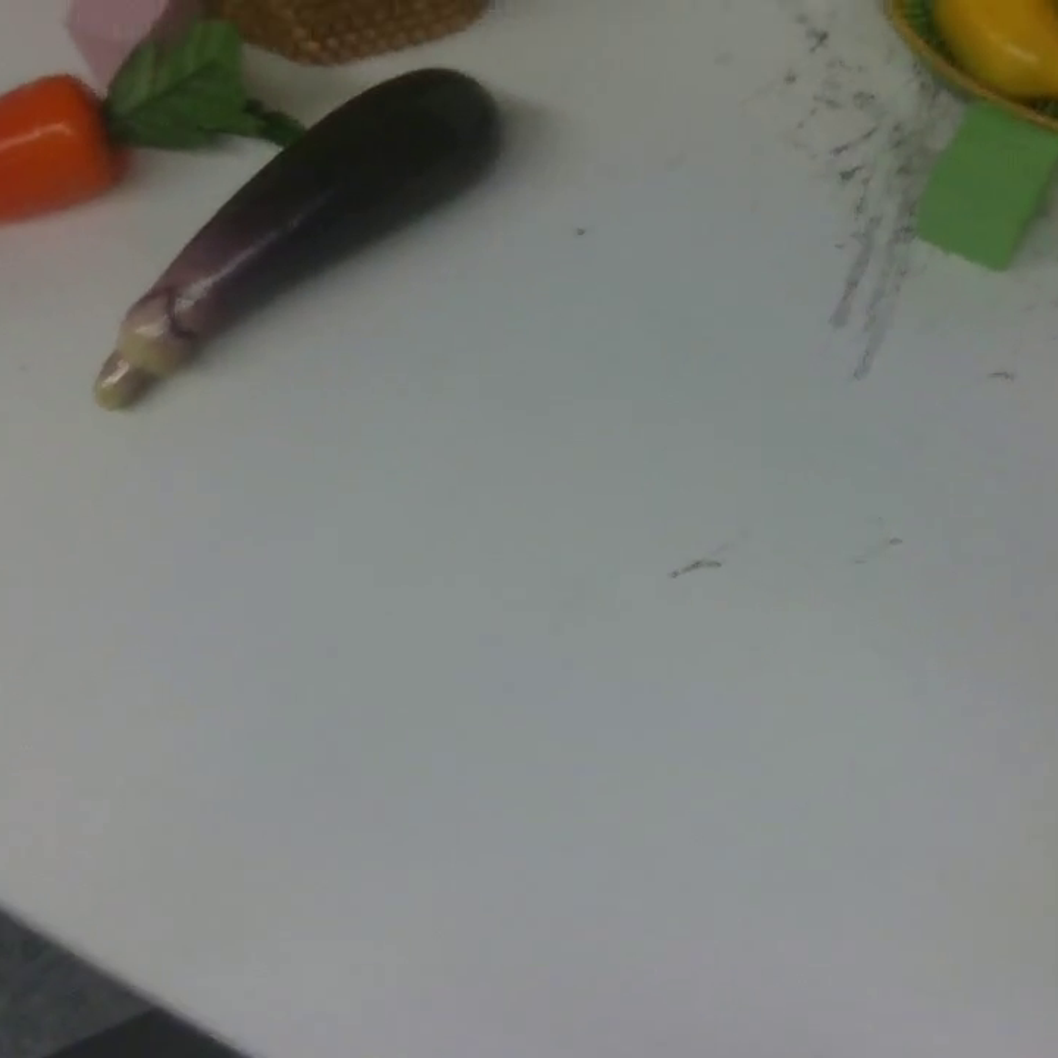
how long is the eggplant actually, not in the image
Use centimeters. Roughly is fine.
Probably 16 centimetres.
